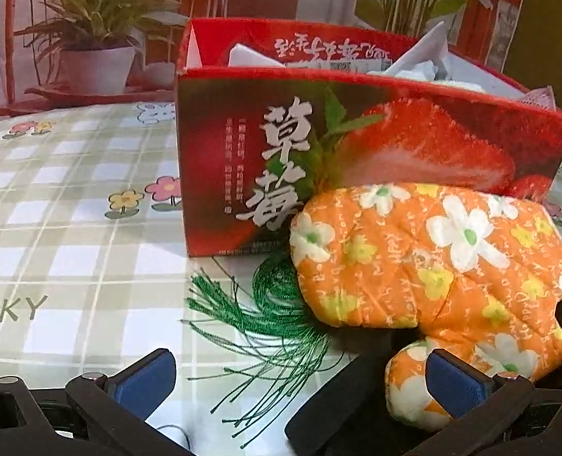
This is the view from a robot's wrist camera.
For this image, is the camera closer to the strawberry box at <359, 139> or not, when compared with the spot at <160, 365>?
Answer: No
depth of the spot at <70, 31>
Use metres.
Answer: 0.533 meters
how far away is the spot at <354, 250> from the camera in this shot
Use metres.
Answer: 0.210 meters
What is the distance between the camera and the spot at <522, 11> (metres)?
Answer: 0.527 meters
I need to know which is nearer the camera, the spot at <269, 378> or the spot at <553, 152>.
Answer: The spot at <269, 378>
